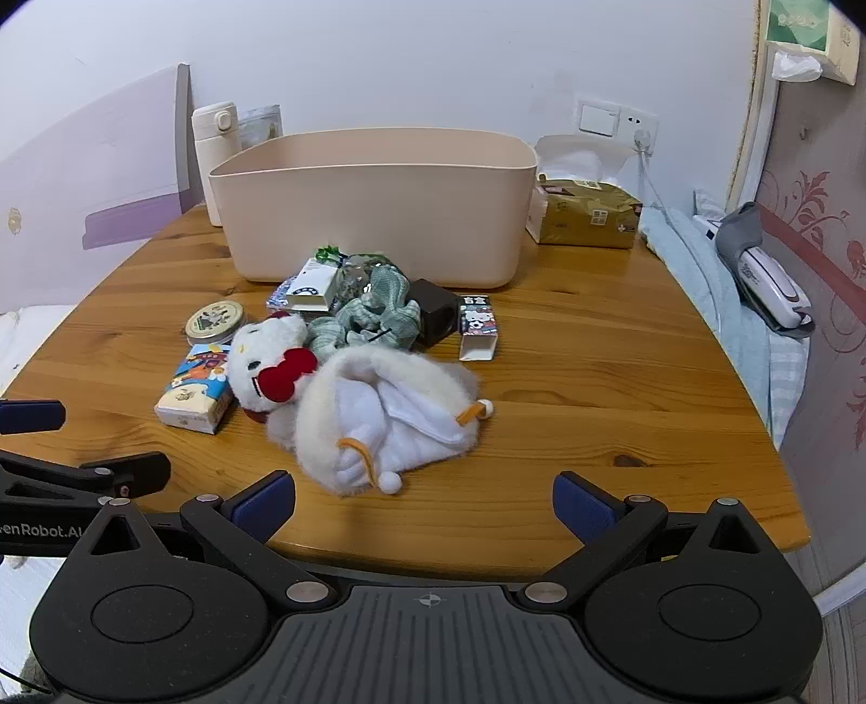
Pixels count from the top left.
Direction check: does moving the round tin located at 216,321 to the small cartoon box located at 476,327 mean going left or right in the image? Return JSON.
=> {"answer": "right"}
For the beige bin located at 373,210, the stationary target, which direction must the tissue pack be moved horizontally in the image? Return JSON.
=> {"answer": "right"}
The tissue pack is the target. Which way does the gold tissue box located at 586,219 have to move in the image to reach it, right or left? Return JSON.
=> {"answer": "left"}
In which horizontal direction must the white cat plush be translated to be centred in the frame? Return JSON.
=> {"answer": "right"}
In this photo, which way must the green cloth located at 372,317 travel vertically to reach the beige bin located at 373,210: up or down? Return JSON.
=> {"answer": "up"}
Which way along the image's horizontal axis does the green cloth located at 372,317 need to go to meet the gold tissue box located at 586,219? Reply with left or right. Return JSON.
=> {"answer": "right"}
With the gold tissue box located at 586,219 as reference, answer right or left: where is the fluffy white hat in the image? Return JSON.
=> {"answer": "left"}
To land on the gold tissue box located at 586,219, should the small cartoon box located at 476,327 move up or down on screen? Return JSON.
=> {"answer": "up"}
